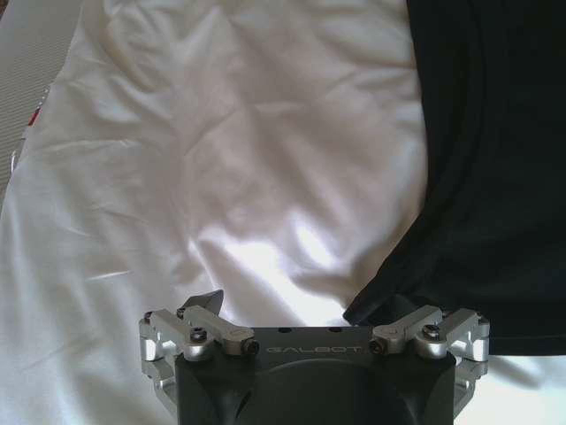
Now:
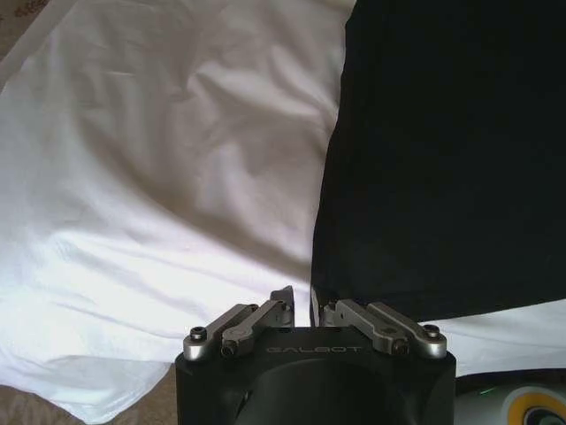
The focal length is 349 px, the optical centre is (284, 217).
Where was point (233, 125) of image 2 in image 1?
[263, 324]
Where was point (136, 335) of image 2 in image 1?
out of view
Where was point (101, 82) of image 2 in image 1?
[87, 297]
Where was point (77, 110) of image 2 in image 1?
[67, 354]
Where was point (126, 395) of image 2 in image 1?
out of view
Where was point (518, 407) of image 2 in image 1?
out of view
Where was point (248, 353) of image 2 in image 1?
on the gripper
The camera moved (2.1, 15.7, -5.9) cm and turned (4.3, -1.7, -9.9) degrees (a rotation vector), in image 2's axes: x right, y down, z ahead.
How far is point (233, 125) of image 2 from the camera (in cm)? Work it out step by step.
In image 1: (263, 324)
Lens distortion: small
With the camera's turn undone = (263, 324) rotated by (-4.3, 1.7, 9.9) degrees = (252, 348)
Shift in y = 348 - 125 = 223 px
Pixels from centre = 348 - 217 = 131 px
Depth = (focal length * move down - pixels from centre * move ahead) / shift = (349 * 15.7 - 131 * (-5.9)) / 223 = (5479.3 - (-772.9)) / 223 = 6252.2 / 223 = 28.0 cm
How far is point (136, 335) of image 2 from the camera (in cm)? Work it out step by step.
In image 1: out of view, so can't triangulate
Estimated depth: about 25.8 cm
